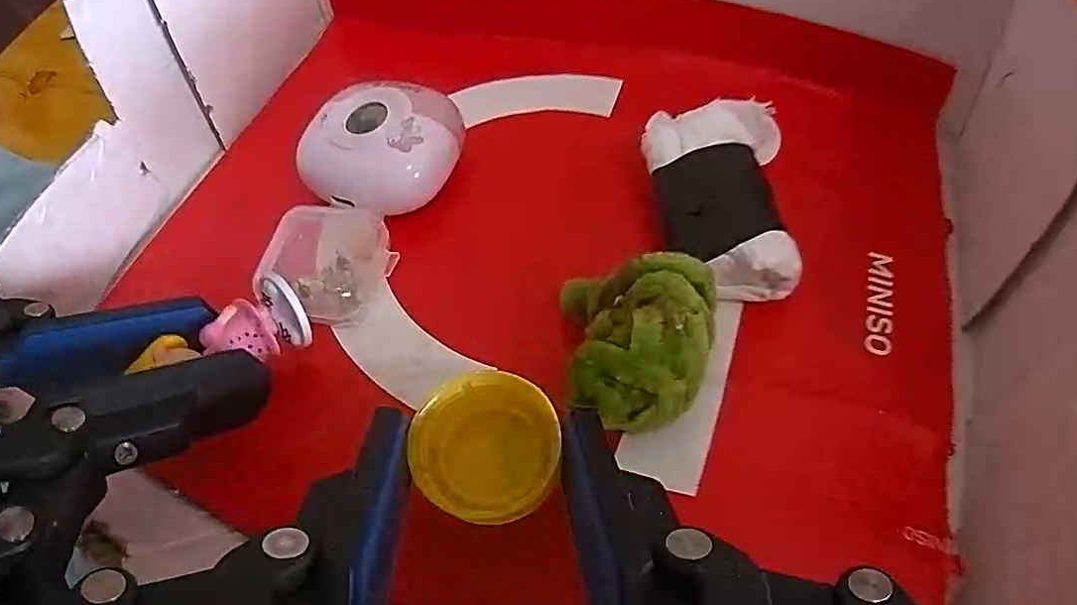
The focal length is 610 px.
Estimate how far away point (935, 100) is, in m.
0.166
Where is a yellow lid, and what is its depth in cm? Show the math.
Position in the image: (484, 457)
Opposite edges: (484, 370), (484, 525)
Apparent size = 525 − 370 = 155 px
Actual size ≈ 3.1 cm
Depth = focal length × actual size ÷ apparent size = 610 × 3.1 ÷ 155 = 12.2 cm
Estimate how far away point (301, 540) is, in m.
0.078
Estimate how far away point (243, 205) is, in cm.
20.1
